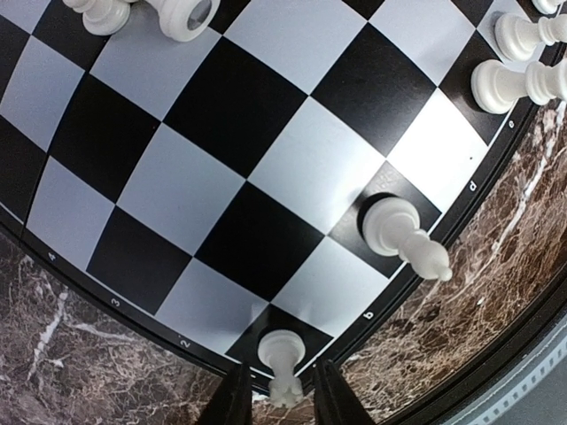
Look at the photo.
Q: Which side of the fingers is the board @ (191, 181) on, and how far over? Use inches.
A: 1.1 in left
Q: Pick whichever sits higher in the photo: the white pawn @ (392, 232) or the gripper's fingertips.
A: the white pawn @ (392, 232)
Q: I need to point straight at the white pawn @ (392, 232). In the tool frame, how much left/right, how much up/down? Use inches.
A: 1.3 in right, 1.8 in up
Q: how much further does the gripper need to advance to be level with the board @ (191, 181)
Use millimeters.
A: 24 mm
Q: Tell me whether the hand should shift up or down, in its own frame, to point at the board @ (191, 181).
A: up
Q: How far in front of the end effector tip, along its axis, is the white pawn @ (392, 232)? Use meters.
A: 0.014 m
